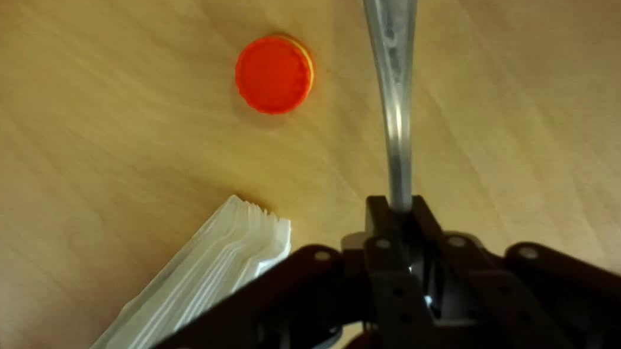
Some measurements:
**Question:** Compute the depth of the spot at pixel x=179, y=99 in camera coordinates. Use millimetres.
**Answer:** 215

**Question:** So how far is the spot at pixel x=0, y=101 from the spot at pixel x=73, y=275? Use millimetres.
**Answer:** 106

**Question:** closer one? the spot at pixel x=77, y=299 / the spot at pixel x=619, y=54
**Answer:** spot at pixel x=619, y=54

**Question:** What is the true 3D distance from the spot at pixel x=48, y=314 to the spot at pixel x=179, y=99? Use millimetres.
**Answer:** 172

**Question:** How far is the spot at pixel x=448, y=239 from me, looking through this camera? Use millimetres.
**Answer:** 129

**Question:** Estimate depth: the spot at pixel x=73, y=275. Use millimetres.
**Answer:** 264

